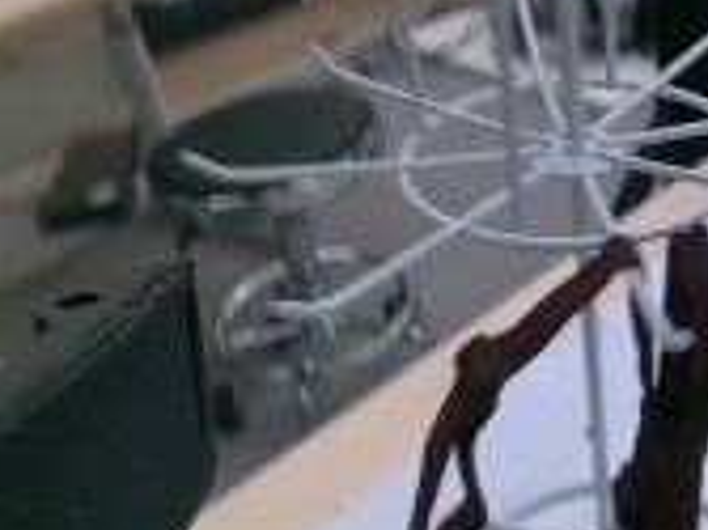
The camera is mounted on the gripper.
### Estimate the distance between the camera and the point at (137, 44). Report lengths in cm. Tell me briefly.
Roughly 192 centimetres.

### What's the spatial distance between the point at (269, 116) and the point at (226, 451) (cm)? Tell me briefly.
Roughly 52 centimetres.

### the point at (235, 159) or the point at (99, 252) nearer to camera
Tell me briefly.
Pretty sure it's the point at (235, 159).

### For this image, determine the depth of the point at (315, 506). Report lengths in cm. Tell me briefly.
It's roughly 47 centimetres from the lens.

